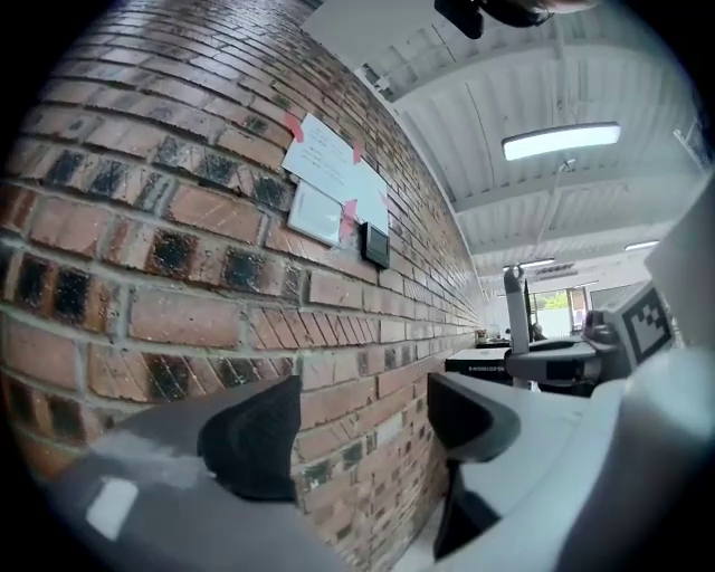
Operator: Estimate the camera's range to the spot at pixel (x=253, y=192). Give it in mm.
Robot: approx. 181 millimeters
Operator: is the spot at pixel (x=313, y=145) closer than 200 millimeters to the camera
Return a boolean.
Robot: false
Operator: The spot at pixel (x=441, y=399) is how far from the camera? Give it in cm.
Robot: approx. 6.4 centimeters
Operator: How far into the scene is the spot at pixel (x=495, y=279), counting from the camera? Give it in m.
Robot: approx. 3.964 meters
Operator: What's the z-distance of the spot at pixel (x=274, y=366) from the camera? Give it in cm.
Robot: approx. 18.0 centimeters
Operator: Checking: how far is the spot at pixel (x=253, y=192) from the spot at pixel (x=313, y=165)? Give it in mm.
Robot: approx. 140 millimeters
